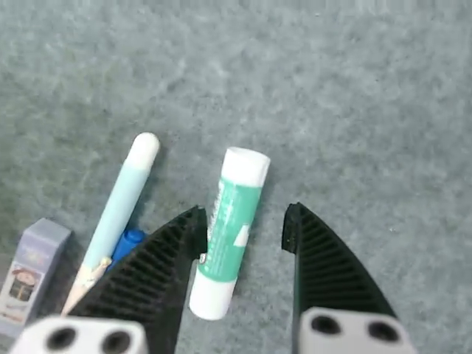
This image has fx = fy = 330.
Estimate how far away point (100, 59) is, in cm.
14.2
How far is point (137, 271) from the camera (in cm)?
9.7
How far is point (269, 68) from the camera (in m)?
0.143
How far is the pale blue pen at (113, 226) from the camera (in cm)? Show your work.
Real span ≈ 1.1 cm
Opposite edges: (100, 220), (123, 230)
Span in the image = sqrt((123 - 100)^2 + (230 - 220)^2) = 25 px
Depth = focal length * real span / span in the image = 330 * 1.1 / 25 = 14.5 cm
